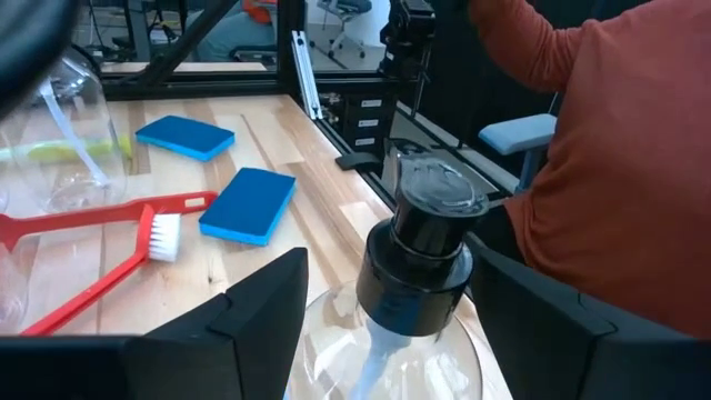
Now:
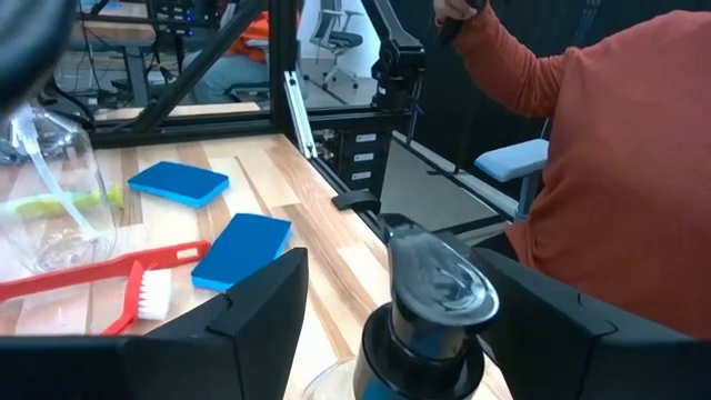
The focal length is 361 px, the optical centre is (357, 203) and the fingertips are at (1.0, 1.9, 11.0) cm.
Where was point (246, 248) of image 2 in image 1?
[251, 201]
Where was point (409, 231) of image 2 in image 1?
[416, 155]
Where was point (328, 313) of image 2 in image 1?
[328, 262]
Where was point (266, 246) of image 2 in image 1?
[270, 199]
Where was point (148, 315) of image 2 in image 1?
[159, 254]
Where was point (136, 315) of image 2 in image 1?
[147, 254]
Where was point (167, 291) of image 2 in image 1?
[176, 236]
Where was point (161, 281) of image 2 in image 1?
[171, 225]
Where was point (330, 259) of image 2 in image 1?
[332, 214]
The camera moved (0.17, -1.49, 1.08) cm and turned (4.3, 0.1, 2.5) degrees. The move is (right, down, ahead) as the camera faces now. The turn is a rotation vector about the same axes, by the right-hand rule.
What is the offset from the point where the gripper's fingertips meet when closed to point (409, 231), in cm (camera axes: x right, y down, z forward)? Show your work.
Same point in image 1: (416, 155)
Lens distortion: small
Without the rotation = (416, 155) rotated by (-4.3, -0.1, -2.5) degrees = (413, 180)
Disparity in y = 180 − 231 = -51 px
Pixels from centre = 180 − 203 = -23 px
Depth = (focal length × move down − pixels from centre × move ahead) / disparity = (361 × (-1.49) − (-23) × 1.08) / (-51) = (-537.89 − (-24.84)) / (-51) = -513.05 / (-51) = 10.1 cm
Right of the camera = (x − centre x) × depth / focal length = (409 − 357) × 10.1 / 361 = 1.5 cm
Down from the camera = (y − centre y) × depth / focal length = (231 − 203) × 10.1 / 361 = 0.8 cm
From the fingertips = (right, down, depth) − fingertips = (1.5, 0.8, 10.1) − (1.0, 1.9, 11.0) = (0.5, -1.1, -0.9) cm
Between the fingers? maybe
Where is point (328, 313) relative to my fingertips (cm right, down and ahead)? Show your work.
Same point in image 1: (328, 262)
Lens distortion: small, but the parallax is too slight for a reliable depth
Depth by eye ≈ 30.9 cm
Right of the camera = (x − centre x) × depth / focal length = (328 − 357) × 30.9 / 361 = -2.5 cm
Down from the camera = (y − centre y) × depth / focal length = (313 − 203) × 30.9 / 361 = 9.4 cm
From the fingertips = (right, down, depth) − fingertips = (-2.5, 9.4, 30.9) − (1.0, 1.9, 11.0) = (-3.5, 7.5, 19.9) cm
Between the fingers? no
